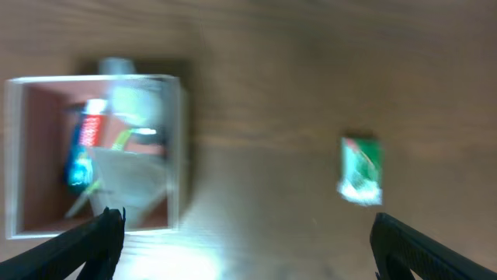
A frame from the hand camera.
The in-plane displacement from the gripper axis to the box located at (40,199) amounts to 28.0 centimeters left and 14.4 centimeters down.
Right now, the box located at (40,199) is 37.2 centimeters from the gripper tips.
